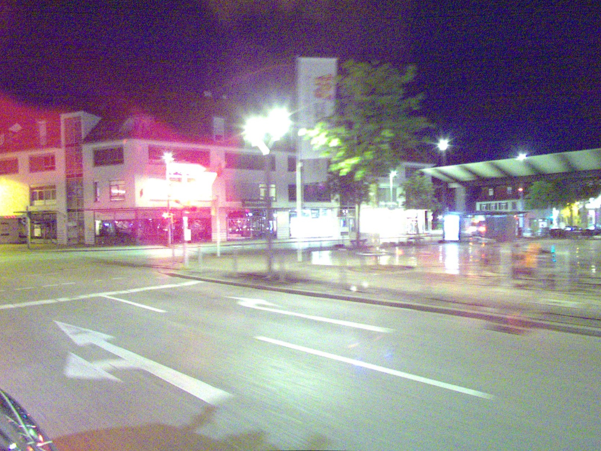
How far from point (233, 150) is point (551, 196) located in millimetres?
32918

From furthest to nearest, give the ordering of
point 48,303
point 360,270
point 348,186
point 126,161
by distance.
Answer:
point 126,161 → point 348,186 → point 360,270 → point 48,303

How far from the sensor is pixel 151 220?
37.5 metres

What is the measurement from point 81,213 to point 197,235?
12032 millimetres

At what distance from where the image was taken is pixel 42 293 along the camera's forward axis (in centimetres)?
1007

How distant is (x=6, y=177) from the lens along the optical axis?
43380 mm

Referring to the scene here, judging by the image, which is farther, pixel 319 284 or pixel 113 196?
pixel 113 196

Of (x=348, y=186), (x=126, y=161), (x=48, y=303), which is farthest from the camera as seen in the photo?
(x=126, y=161)

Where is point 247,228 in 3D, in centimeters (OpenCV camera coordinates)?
(-743, 38, 5309)

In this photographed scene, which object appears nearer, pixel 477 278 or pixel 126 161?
pixel 477 278

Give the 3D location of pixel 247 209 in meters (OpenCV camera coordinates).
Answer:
(-5.65, -1.73, 40.65)

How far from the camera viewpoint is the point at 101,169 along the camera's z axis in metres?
38.3

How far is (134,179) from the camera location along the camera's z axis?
36.8 meters

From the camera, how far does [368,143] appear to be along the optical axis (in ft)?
35.5

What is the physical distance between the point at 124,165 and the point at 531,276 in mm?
37280

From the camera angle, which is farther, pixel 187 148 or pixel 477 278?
pixel 187 148

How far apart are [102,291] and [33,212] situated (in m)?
39.7

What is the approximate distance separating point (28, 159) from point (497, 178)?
158ft

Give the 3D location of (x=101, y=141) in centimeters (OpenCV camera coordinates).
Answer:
(-1990, -811, 3807)

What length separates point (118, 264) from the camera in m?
19.4

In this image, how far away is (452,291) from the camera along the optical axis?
7795mm

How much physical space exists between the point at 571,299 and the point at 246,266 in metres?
10.8

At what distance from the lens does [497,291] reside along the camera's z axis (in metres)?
7.62
